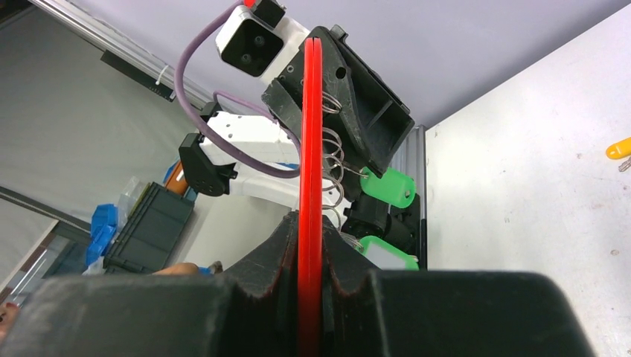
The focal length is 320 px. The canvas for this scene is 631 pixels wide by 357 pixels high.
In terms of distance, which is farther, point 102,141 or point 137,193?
point 102,141

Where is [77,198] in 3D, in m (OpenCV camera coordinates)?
(-1.748, 0.155, 2.365)

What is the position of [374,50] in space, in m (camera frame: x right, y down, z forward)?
(0.120, -0.250, 0.629)

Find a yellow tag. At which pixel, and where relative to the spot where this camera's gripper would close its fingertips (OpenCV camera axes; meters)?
(618, 149), offset (0.367, -0.053, 0.230)

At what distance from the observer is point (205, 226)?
2.437 m

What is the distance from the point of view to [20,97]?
7.810ft

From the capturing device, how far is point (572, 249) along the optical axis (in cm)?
36.8

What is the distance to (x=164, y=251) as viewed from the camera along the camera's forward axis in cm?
221.0

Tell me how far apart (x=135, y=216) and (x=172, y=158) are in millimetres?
756

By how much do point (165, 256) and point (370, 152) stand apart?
2.328 metres

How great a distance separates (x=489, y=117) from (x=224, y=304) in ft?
2.139

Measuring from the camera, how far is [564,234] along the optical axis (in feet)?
1.258

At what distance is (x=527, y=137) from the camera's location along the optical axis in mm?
496

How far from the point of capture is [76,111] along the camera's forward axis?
2.530 meters

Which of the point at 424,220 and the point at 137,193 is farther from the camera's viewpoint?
the point at 137,193

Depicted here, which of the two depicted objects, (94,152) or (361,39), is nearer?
(361,39)

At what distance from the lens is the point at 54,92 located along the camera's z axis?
249.5 centimetres

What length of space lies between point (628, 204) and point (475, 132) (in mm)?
276
